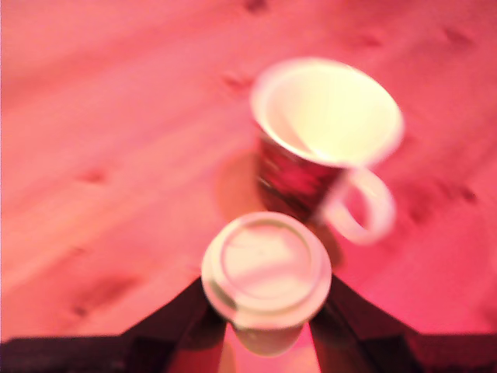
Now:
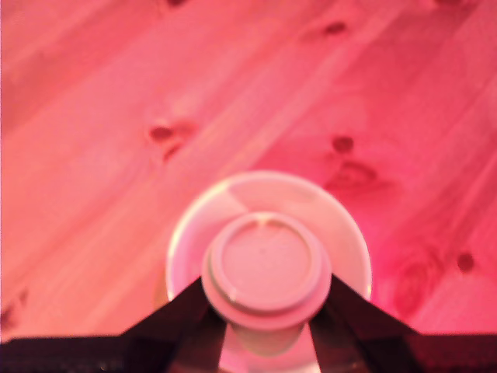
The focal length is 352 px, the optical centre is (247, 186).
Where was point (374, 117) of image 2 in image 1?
[396, 95]
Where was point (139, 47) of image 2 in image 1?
[219, 30]
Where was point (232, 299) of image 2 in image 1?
moved
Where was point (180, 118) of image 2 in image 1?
[245, 75]
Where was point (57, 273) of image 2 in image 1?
[139, 153]
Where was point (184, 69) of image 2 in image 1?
[251, 47]
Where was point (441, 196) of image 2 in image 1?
[449, 151]
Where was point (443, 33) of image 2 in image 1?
[451, 53]
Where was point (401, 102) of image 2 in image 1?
[417, 89]
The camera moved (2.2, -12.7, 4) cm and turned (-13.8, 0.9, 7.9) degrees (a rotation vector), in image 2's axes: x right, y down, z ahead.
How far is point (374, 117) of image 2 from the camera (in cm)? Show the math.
Match in image 1: (396, 95)
Lens distortion: small
Without the rotation = (396, 95) rotated by (13.8, -0.9, -7.9) degrees = (384, -25)
Shift in y = -25 - 117 = -142 px
Pixels from centre = -25 - 186 = -211 px
Depth = (focal length × move down - pixels from centre × move ahead) / shift = (352 × (-12.7) - (-211) × 4) / (-142) = (-4470.4 - (-844)) / (-142) = -3626.4 / (-142) = 25.5 cm
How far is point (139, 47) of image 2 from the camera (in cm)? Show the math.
Match in image 1: (219, 30)
Lens distortion: small
Without the rotation = (219, 30) rotated by (13.8, -0.9, -7.9) degrees = (178, -79)
Shift in y = -79 - 47 = -126 px
Pixels from centre = -79 - 186 = -265 px
Depth = (focal length × move down - pixels from centre × move ahead) / shift = (352 × (-12.7) - (-265) × 4) / (-126) = (-4470.4 - (-1060)) / (-126) = -3410.4 / (-126) = 27.1 cm
